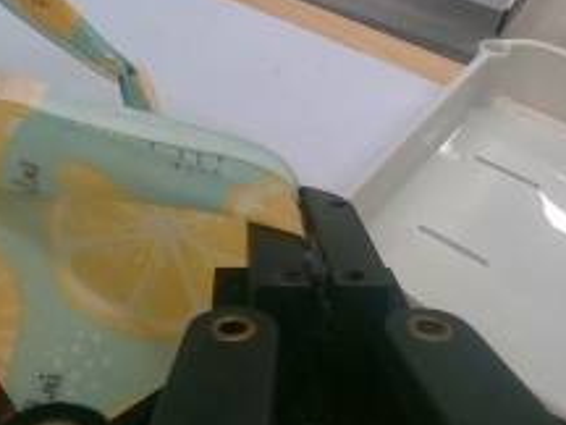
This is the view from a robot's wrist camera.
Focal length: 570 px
Okay, the spot at <454, 156> versus the spot at <410, 247>: which one's closer to the camera? Answer in a sentence.

The closer one is the spot at <410, 247>.

Tell me the distance from the viewpoint to the spot at <559, 95>. Answer in a sentence.

It's 33.2 cm away.

distance from camera to the spot at <294, 19>? Tell me briefly.

Around 42.1 cm.

